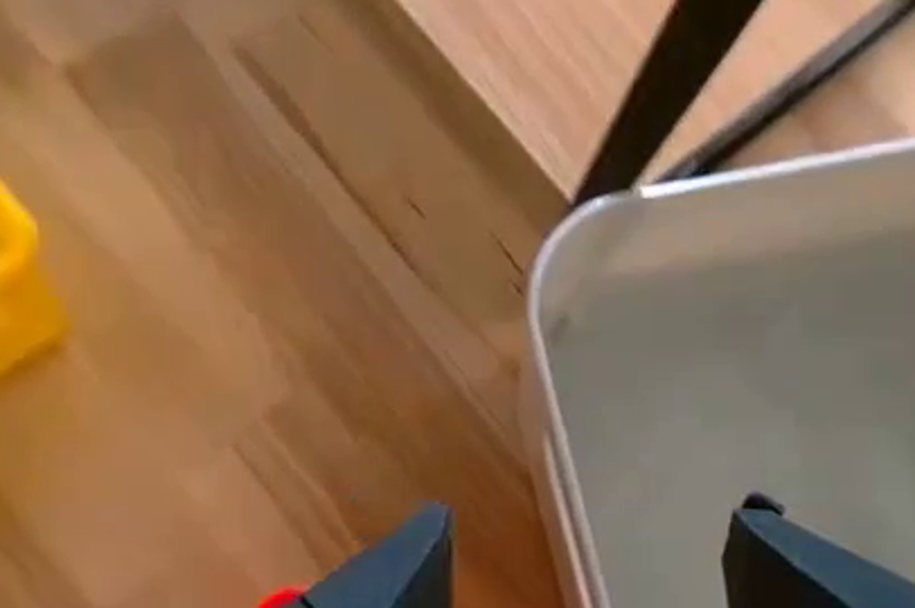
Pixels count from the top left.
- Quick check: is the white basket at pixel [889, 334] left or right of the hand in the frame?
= right
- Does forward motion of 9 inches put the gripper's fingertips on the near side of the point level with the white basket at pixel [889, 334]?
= No
